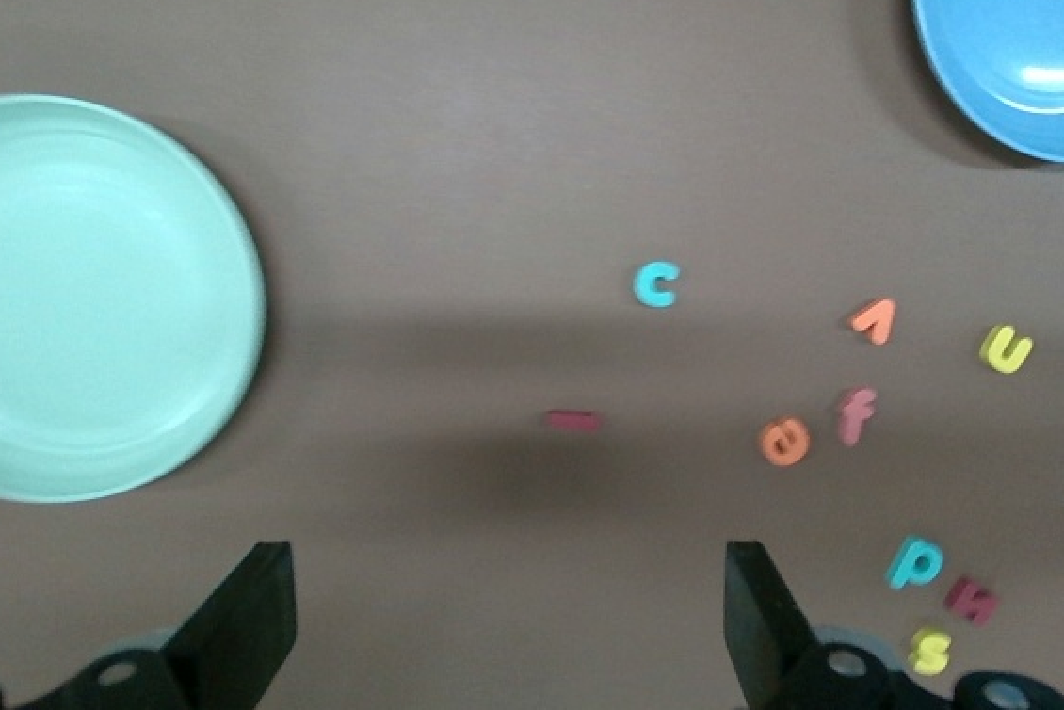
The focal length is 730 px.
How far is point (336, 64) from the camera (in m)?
0.38
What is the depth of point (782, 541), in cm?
42.7
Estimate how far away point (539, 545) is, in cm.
41.2
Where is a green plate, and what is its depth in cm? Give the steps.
Position in the image: (110, 306)
Endpoints: (107, 110), (107, 494)
Span in the image = 494 - 110 = 384 px
Real span ≈ 19.0 cm
Depth = focal length * real span / span in the image = 730 * 19.0 / 384 = 36.1 cm
